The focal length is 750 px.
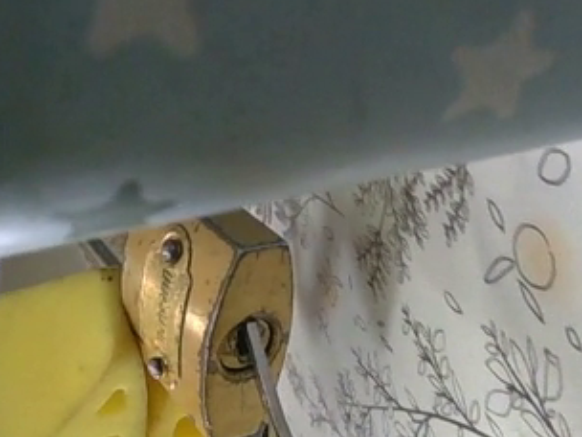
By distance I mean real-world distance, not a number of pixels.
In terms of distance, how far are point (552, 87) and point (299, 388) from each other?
0.208 meters

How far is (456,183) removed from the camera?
0.113 meters

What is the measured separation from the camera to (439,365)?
134mm

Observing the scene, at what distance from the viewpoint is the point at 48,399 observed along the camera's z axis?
0.378 feet

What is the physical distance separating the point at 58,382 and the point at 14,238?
2.93 inches

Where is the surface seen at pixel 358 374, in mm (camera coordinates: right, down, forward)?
(17, 38, 182)

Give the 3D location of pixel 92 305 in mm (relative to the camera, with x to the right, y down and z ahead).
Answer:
(-30, 13, 114)

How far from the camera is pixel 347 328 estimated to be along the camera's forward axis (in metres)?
0.183

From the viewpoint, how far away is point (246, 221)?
0.103 m

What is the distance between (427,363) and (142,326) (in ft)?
0.186

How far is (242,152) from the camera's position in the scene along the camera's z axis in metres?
0.047

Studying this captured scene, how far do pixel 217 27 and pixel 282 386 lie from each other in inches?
9.62

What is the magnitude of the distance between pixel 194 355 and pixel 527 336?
0.152 feet

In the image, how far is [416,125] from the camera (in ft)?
0.163

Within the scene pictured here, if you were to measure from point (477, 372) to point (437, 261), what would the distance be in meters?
0.020

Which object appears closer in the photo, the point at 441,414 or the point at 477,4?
the point at 477,4

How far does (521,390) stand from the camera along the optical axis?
10.7 centimetres

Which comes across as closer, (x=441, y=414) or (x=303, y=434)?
(x=441, y=414)

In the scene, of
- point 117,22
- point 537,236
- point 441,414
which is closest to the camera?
point 117,22

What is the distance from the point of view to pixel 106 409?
0.382 ft

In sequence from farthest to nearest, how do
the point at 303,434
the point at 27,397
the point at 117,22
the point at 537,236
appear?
1. the point at 303,434
2. the point at 27,397
3. the point at 537,236
4. the point at 117,22

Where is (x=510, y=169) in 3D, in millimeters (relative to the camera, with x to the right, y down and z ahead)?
(29, -6, 98)

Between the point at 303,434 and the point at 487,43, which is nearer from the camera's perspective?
the point at 487,43
